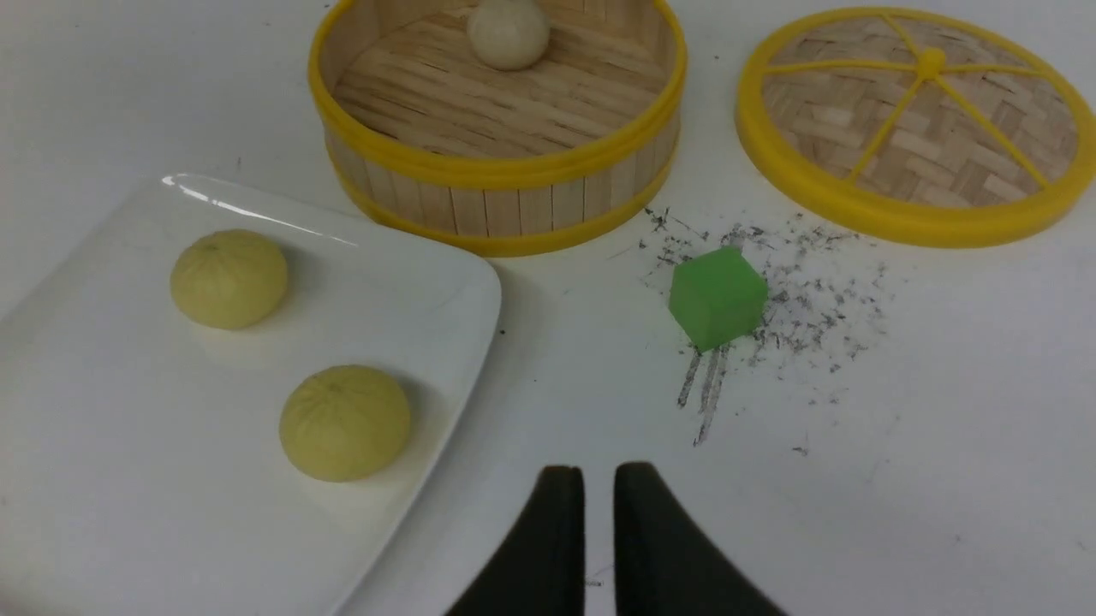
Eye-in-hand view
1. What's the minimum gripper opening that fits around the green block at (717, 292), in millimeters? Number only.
50
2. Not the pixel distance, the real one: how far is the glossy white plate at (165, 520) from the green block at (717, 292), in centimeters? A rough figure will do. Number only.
27
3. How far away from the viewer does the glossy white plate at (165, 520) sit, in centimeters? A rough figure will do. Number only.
34
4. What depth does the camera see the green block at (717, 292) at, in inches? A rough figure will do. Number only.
15
